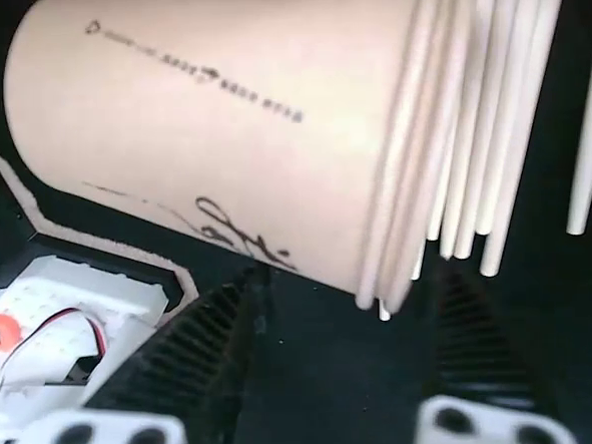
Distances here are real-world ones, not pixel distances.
- Give me the direct distance from the spot at (285, 334) to the spot at (204, 141).
- Approximately 0.123 metres.
- What is the depth value of the spot at (22, 297)?
- Approximately 0.185 metres.
- How far from the camera would you say the spot at (204, 141) is?
- Around 0.099 metres.
- Could you tell me how far apart the spot at (22, 297) and the spot at (585, 366) really are?
- Estimated: 0.236 metres.
- Distance of the spot at (585, 366) from the lens?
- The depth is 0.195 metres.
- If I drew a straight line from the spot at (120, 341) to the spot at (551, 219), how long would it be?
- About 0.170 metres.
